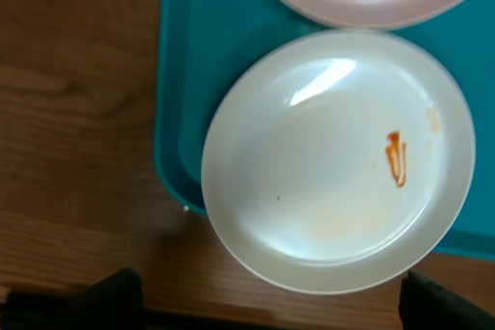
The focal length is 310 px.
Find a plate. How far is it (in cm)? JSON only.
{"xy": [339, 157], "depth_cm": 23.2}
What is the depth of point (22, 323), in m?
0.29
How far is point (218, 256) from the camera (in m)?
0.27
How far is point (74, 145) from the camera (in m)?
0.23
